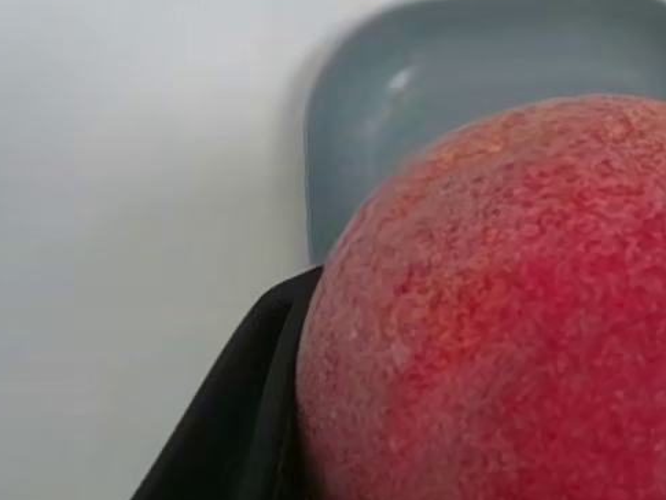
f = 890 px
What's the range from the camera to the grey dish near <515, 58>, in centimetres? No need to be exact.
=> 29 centimetres.
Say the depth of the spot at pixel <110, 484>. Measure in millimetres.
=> 290 millimetres.
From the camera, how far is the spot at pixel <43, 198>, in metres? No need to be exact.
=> 0.32 metres.
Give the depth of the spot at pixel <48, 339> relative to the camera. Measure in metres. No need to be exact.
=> 0.31 metres.
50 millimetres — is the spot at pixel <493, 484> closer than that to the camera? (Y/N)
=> N.
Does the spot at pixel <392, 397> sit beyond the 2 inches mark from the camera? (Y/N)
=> Y.
